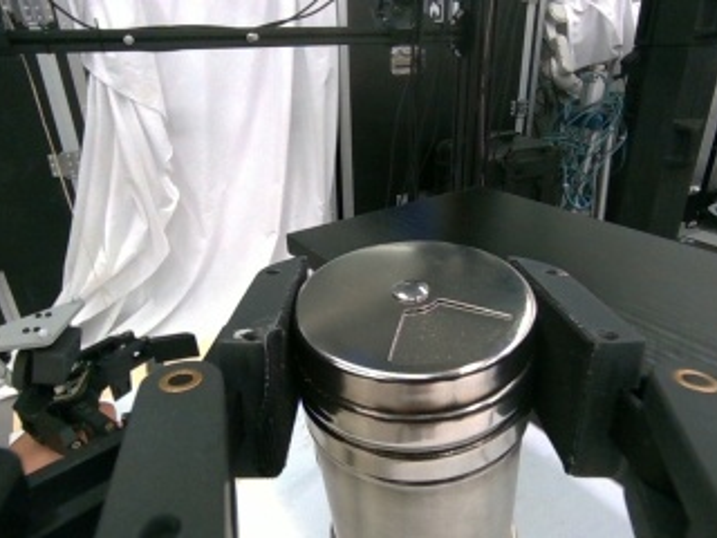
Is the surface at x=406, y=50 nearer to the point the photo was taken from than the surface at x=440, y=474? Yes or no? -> no
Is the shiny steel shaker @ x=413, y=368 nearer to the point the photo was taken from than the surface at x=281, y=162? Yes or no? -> yes
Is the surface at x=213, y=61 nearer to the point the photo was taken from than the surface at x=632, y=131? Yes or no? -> yes
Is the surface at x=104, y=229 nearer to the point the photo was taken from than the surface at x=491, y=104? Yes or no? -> no
